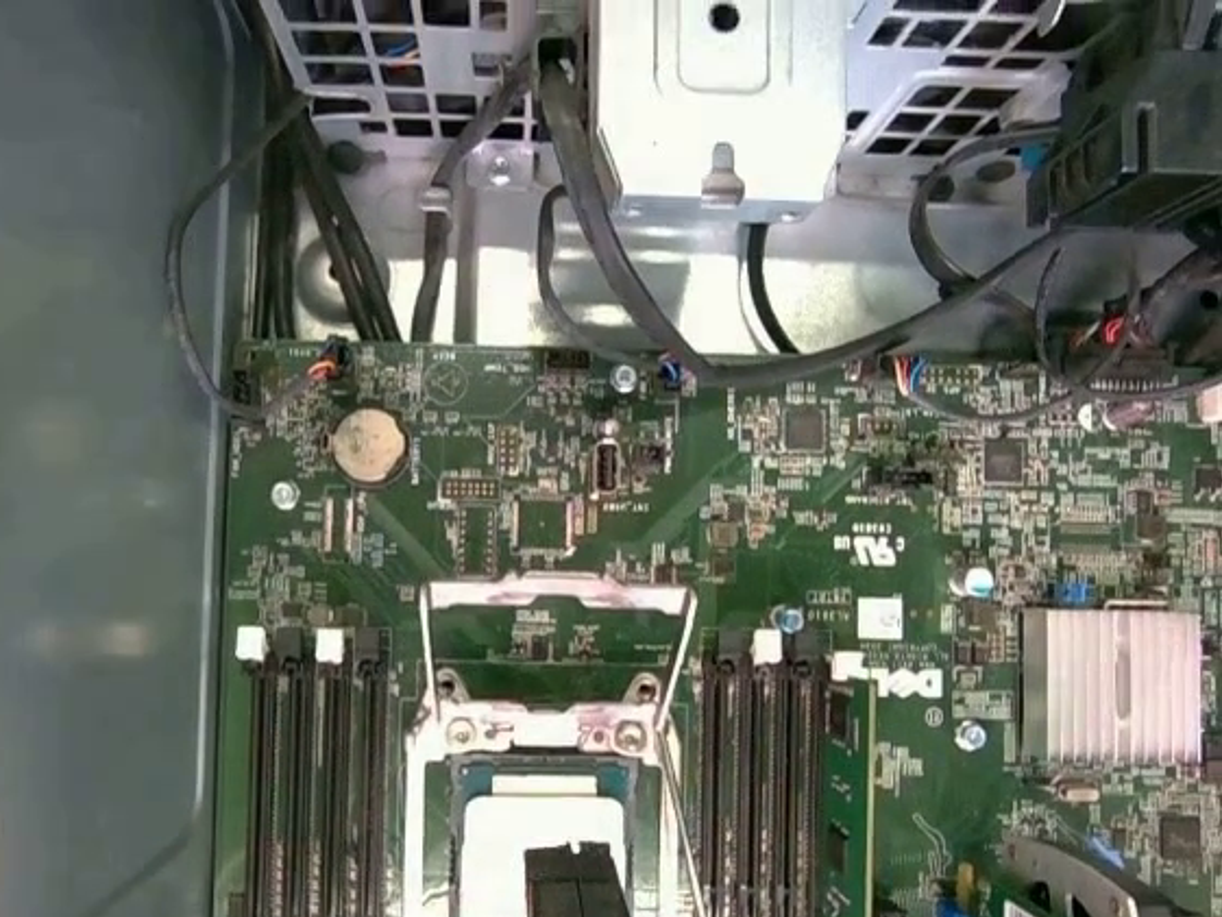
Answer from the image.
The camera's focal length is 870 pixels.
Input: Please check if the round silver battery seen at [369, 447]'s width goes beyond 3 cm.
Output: No.
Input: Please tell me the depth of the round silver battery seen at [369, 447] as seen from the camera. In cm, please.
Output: ~23.7 cm.
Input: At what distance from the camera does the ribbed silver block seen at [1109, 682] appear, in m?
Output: ~0.234 m.
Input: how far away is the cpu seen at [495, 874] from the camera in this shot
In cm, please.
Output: ~22.9 cm.
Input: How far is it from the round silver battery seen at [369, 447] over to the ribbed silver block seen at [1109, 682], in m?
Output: ~0.212 m.
